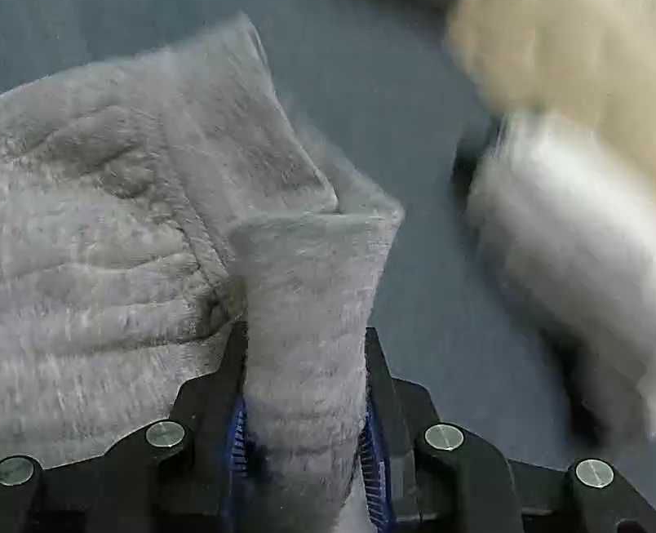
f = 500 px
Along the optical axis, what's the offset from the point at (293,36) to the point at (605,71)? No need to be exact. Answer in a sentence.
The offset in depth of the point at (605,71) relative to the point at (293,36) is 15 cm.
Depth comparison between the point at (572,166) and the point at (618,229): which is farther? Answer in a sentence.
Of the point at (572,166) and the point at (618,229), the more distant from the viewpoint is the point at (572,166).
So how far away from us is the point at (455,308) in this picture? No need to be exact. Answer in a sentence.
The camera sees the point at (455,308) at a depth of 46 cm.
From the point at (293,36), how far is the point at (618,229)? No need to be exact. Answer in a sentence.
A string stretched from the point at (293,36) to the point at (618,229) would measure 43 cm.
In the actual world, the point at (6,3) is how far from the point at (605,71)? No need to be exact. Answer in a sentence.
The point at (6,3) and the point at (605,71) sit about 85 cm from each other.
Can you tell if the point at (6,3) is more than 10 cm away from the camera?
Yes.
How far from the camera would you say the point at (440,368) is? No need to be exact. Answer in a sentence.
The point at (440,368) has a depth from the camera of 40 cm.
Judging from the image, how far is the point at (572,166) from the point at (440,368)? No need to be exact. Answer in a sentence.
The point at (572,166) and the point at (440,368) sit about 26 cm from each other.
